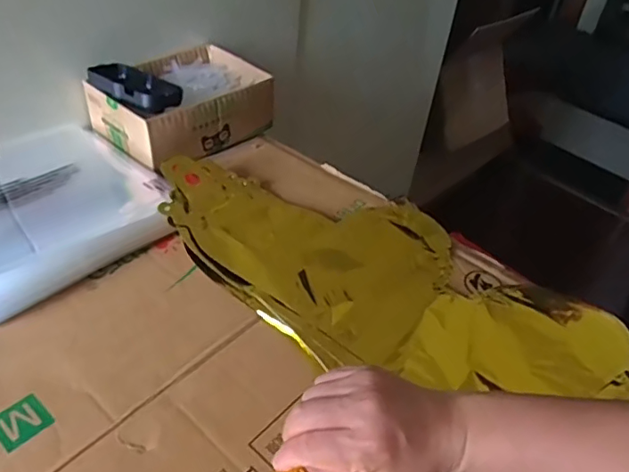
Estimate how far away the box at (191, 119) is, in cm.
66.0
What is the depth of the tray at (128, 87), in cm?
60.3
